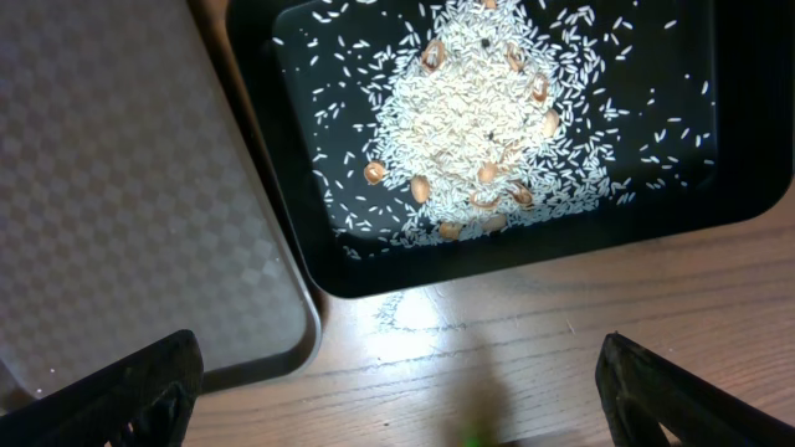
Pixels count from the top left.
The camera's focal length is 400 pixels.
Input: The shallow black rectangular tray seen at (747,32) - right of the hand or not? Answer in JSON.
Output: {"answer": true}
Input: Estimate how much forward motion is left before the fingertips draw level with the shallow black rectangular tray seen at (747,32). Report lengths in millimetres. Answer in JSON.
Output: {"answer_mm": 163}
